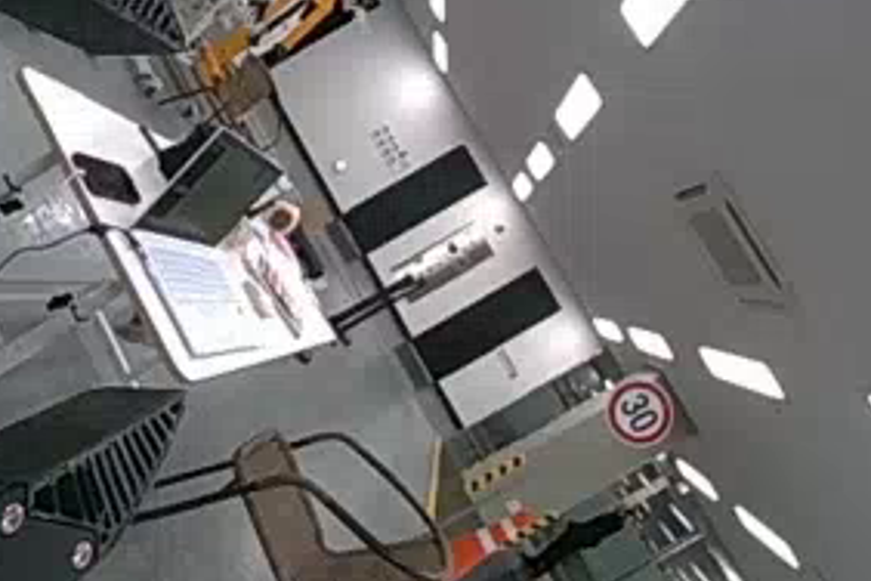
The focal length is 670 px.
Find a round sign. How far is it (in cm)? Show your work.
Position in the image: (640, 412)
Edges: (606, 407), (674, 407)
Span in the image = 674 − 606 = 68 px
Actual span ≈ 46.9 cm
Depth = focal length × actual span ÷ span in the image = 670 × 46.9 ÷ 68 = 462.1 cm
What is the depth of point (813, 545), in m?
5.680
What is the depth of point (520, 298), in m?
9.819
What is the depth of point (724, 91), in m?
3.300
